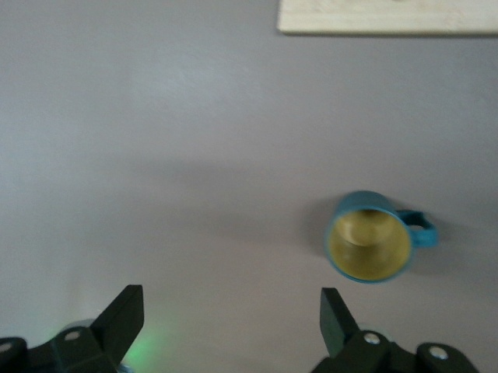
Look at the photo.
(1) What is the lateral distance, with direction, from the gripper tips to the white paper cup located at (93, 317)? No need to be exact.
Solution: white paper cup not found
(2) Find the cup and give the pixel.
Solution: (373, 245)
